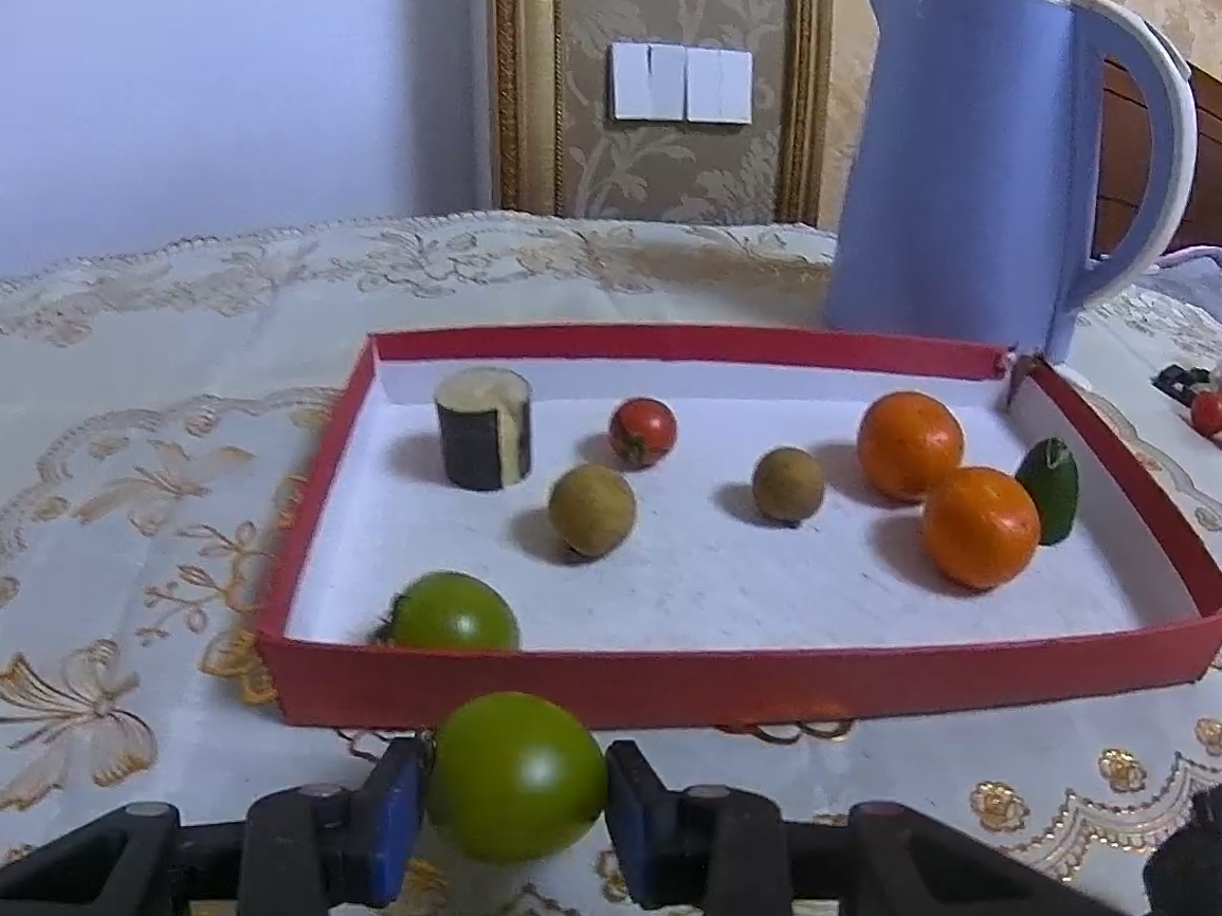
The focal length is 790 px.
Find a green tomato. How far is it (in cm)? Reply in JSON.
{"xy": [518, 781], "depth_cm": 13.1}
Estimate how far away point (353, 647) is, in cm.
18.7
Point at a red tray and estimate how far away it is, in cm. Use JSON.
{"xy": [725, 618], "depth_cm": 23.9}
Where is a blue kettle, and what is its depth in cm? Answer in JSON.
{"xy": [971, 194], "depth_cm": 31.5}
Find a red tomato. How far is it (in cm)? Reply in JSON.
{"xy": [642, 427], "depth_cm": 28.6}
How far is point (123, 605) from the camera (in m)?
0.246
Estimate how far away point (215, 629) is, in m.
0.238
